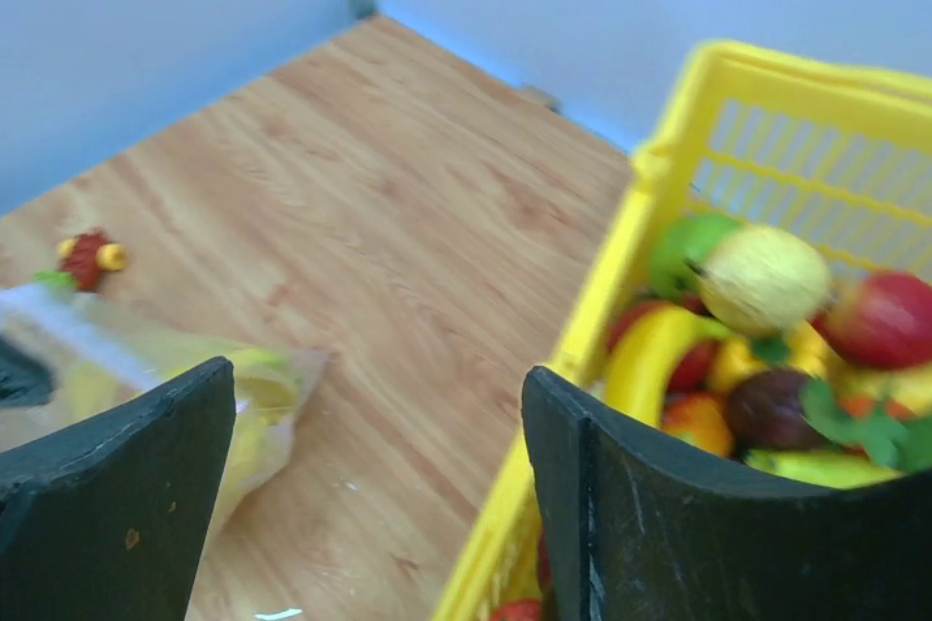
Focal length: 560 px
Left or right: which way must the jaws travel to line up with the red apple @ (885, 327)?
right
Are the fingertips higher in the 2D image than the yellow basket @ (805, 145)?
no
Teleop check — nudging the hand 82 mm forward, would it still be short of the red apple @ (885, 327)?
yes
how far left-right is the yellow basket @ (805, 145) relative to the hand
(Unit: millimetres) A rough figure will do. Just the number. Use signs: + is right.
+288
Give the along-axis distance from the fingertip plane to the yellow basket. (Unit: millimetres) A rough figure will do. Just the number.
251
